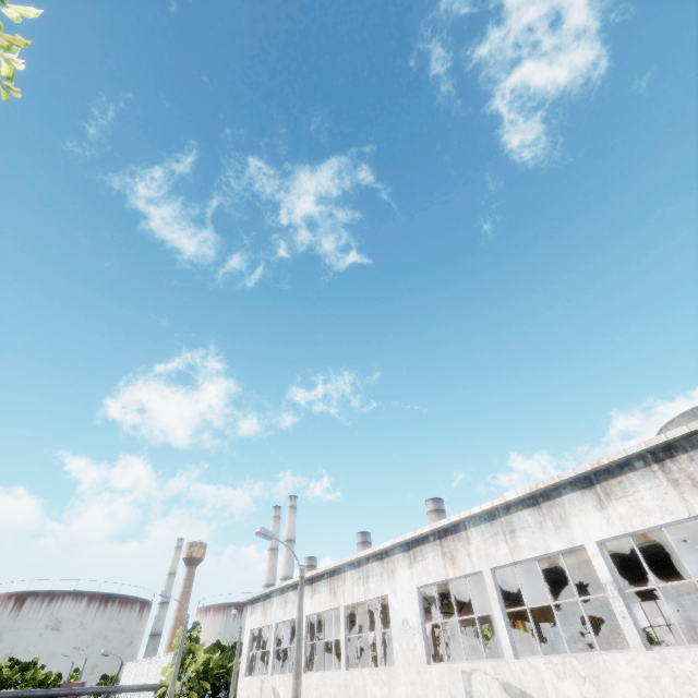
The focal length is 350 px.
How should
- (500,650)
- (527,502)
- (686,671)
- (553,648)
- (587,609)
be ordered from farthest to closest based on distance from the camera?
(553,648), (587,609), (500,650), (527,502), (686,671)

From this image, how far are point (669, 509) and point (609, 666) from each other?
15.4 ft

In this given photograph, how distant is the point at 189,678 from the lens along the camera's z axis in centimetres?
3544

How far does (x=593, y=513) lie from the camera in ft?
37.3

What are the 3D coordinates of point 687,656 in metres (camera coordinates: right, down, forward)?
(8.43, 7.64, 8.69)

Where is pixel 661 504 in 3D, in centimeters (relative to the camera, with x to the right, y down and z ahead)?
(907, 451, 1012)

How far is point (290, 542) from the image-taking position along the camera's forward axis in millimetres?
66688

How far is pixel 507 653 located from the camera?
1188cm

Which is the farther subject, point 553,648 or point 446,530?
point 553,648

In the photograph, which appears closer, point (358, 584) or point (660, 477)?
point (660, 477)

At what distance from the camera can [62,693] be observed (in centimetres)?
3266

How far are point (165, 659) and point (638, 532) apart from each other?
177ft

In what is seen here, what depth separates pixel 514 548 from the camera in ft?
42.7

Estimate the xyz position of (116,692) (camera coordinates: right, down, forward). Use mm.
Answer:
(-23122, 34061, 34656)

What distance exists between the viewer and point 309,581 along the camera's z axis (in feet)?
73.8

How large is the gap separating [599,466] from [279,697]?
22708mm

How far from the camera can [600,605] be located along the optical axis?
24.4m

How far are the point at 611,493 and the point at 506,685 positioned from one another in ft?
23.8

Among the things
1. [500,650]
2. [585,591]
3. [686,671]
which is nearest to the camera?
[686,671]

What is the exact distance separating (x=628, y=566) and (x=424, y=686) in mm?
16583

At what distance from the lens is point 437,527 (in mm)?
15578

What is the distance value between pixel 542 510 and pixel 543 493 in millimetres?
605

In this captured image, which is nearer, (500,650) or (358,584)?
(500,650)
